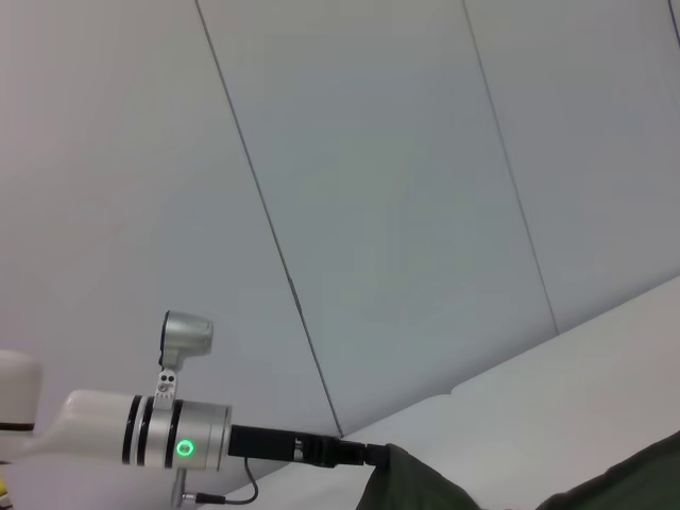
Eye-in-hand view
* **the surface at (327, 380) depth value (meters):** 0.89
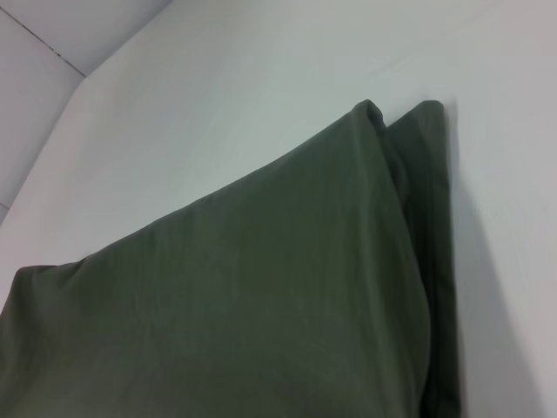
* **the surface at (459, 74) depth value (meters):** 0.34
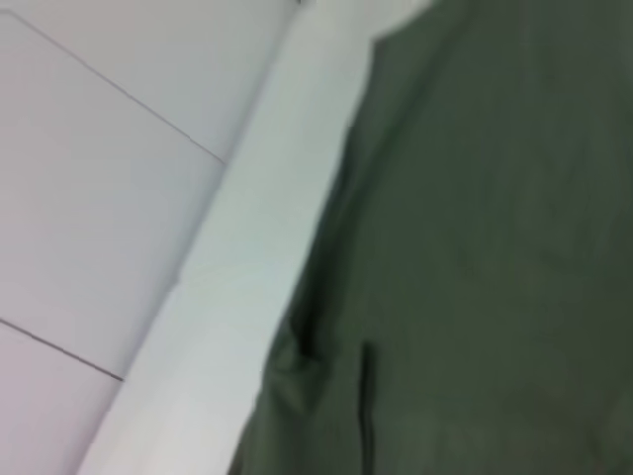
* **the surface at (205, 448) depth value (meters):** 0.54
